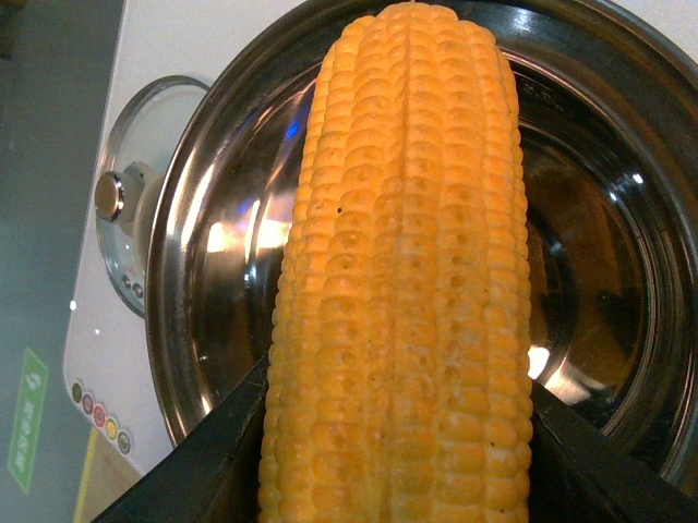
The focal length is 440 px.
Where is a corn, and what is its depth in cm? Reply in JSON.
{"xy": [398, 418], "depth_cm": 6.4}
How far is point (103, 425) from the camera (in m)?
0.516
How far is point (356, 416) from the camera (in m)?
0.066
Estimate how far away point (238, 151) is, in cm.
20.7
